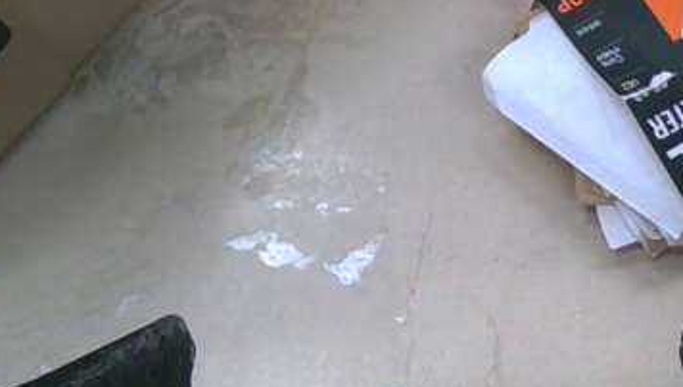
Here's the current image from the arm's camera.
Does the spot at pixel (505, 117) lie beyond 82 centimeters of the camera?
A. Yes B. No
B. No
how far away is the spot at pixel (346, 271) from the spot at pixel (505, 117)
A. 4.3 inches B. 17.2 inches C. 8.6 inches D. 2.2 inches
A. 4.3 inches
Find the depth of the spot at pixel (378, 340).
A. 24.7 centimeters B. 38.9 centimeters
B. 38.9 centimeters
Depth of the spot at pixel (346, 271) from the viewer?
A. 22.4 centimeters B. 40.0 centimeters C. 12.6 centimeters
B. 40.0 centimeters
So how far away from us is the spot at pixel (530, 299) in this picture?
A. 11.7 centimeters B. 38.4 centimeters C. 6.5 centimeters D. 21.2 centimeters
B. 38.4 centimeters
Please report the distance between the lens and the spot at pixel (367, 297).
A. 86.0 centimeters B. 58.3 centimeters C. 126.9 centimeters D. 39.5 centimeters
D. 39.5 centimeters
